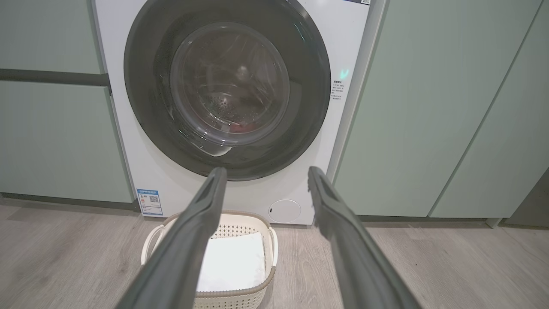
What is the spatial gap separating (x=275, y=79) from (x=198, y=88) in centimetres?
20.6

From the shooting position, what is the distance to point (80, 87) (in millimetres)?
522

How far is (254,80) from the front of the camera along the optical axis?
54.8 centimetres

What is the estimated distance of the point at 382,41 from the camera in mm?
502

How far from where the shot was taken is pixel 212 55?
1.707ft

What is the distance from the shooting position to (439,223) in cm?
89.9

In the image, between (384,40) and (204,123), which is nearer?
(384,40)

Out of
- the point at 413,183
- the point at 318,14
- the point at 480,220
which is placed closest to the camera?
the point at 318,14

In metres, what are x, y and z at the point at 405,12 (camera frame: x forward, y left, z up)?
(0.477, -0.307, 0.315)

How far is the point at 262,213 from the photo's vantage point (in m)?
0.743

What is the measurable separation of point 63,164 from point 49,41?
366 millimetres

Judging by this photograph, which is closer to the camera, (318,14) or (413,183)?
(318,14)

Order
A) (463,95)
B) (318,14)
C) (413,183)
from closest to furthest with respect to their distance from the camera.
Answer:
(318,14), (463,95), (413,183)

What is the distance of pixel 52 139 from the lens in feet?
1.927

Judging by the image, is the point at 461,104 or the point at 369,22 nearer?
the point at 369,22

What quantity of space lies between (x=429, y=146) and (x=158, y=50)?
804 millimetres

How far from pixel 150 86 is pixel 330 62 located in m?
0.446

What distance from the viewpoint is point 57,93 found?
526 millimetres

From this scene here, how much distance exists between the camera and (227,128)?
2.022 feet

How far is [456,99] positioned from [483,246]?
65.7 cm

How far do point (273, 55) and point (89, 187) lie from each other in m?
0.723

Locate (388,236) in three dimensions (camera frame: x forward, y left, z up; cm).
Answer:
(80.8, -44.5, -34.5)

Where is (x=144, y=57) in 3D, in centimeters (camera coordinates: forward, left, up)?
(47.4, 29.5, 20.6)
